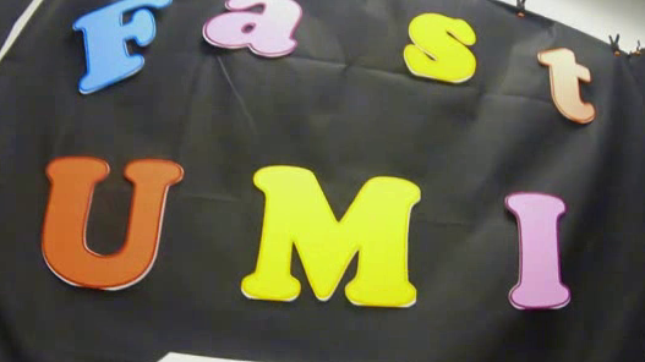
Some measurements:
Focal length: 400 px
the point at column 495, row 126 range from camera: 82.9 centimetres
the point at column 561, row 338 range from camera: 67.7 centimetres
range to the point at column 220, row 317: 66.8 centimetres
range to the point at column 334, row 232: 73.6 centimetres
the point at column 176, row 67 range from camera: 81.4 centimetres
depth at the point at column 507, row 254: 72.6 centimetres
direct distance the point at column 220, row 317–the point at column 561, row 338: 72.8 centimetres
the point at column 406, row 155 z-depth: 80.2 centimetres
